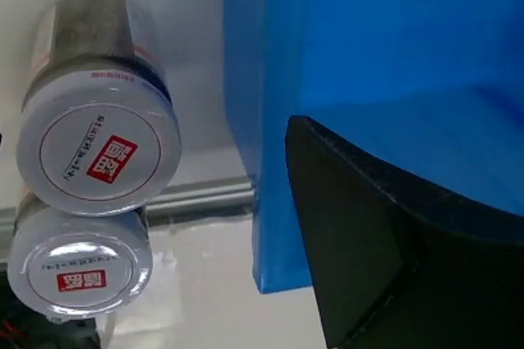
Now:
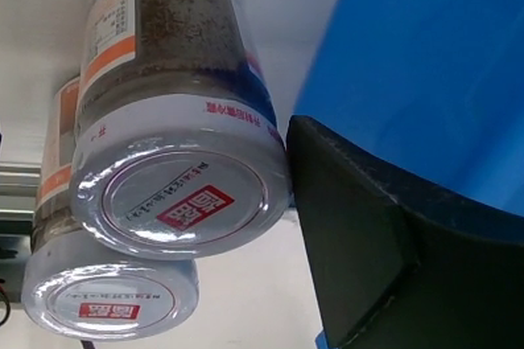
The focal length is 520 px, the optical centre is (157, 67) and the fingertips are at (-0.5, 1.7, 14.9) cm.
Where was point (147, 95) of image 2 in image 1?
[54, 78]
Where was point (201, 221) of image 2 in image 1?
[121, 171]
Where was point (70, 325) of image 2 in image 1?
[56, 304]
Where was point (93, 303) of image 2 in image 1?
[66, 273]
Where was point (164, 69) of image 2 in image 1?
[67, 61]
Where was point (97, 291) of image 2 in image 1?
[65, 259]
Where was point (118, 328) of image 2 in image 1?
[96, 302]
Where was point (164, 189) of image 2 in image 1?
[82, 145]
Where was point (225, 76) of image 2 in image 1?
[114, 59]
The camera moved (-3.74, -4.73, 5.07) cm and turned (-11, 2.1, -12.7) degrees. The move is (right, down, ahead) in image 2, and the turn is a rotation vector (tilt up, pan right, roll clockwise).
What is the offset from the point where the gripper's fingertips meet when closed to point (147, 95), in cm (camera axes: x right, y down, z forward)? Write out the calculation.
Match in image 1: (54, 78)
Lens distortion: small
Without the rotation = (54, 78) rotated by (11, -2.1, 12.7) degrees = (43, -48)
Parallax in y = -48 - 95 = -143 px
Pixels from centre = -48 - 67 = -115 px
Depth = (focal length * move down - pixels from centre * move ahead) / parallax = (520 * (-4.73) - (-115) * 5.07) / (-143) = (-2459.6 - (-583.05)) / (-143) = -1876.55 / (-143) = 13.1 cm
Right of the camera = (x - centre x) * depth / focal length = (147 - 157) * 13.1 / 520 = -0.3 cm
Down from the camera = (y - centre y) * depth / focal length = (95 - 67) * 13.1 / 520 = 0.7 cm
Offset = (right, down, depth) - fingertips = (-0.3, 0.7, 13.1) - (-0.5, 1.7, 14.9) = (0.2, -1.0, -1.8) cm
Would the fingertips close on that exact spot? no
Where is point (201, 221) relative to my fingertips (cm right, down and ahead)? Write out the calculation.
Match in image 1: (121, 171)
Lens distortion: small
Without the rotation = (121, 171) rotated by (11, -2.1, 12.7) degrees = (92, 58)
Parallax in y = 58 - 221 = -163 px
Pixels from centre = 58 - 67 = -9 px
Depth = (focal length * move down - pixels from centre * move ahead) / parallax = (520 * (-4.73) - (-9) * 5.07) / (-163) = (-2459.6 - (-45.63)) / (-163) = -2413.97 / (-163) = 14.8 cm
Right of the camera = (x - centre x) * depth / focal length = (201 - 157) * 14.8 / 520 = 1.3 cm
Down from the camera = (y - centre y) * depth / focal length = (221 - 67) * 14.8 / 520 = 4.4 cm
Offset = (right, down, depth) - fingertips = (1.3, 4.4, 14.8) - (-0.5, 1.7, 14.9) = (1.8, 2.7, -0.1) cm
Would the fingertips close on that exact spot? maybe
